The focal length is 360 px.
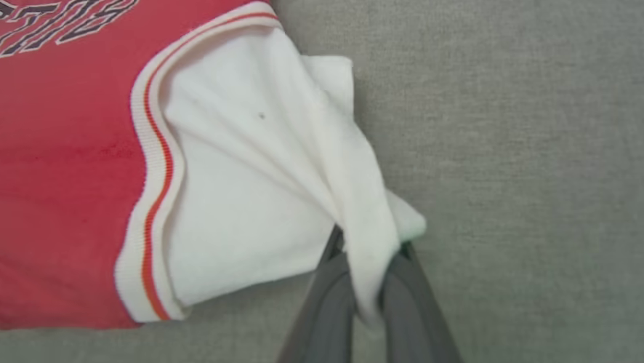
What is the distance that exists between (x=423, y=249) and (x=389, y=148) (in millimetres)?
45

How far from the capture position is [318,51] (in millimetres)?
176

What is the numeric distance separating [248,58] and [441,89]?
0.279ft

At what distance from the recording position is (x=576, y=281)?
123mm

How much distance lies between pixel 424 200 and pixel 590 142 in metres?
0.074

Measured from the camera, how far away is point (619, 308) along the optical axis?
11.7 cm

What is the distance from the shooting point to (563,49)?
0.491 ft

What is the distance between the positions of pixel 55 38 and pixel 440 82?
21.1cm

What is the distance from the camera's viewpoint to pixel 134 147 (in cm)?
16.3

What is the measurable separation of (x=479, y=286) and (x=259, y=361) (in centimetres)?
9.2

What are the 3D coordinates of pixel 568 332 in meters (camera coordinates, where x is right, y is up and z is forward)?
(0.091, -0.056, 0.120)

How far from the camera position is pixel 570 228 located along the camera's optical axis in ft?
0.418

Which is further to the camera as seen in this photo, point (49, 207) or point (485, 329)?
point (49, 207)

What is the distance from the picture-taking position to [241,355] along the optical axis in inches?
5.73

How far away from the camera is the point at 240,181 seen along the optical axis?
5.45 inches

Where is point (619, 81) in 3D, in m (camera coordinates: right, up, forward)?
(0.130, 0.044, 0.139)

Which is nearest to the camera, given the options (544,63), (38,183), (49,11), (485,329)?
(485,329)

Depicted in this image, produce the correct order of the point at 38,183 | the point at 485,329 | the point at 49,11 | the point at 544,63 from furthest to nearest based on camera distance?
the point at 49,11, the point at 38,183, the point at 544,63, the point at 485,329

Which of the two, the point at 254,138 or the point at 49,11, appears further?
the point at 49,11

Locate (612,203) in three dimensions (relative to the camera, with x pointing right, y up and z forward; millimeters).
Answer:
(115, -9, 126)

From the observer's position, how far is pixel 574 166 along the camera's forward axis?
0.133 m

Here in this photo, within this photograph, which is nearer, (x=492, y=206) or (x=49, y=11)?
(x=492, y=206)

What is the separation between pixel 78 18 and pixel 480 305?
0.260 meters
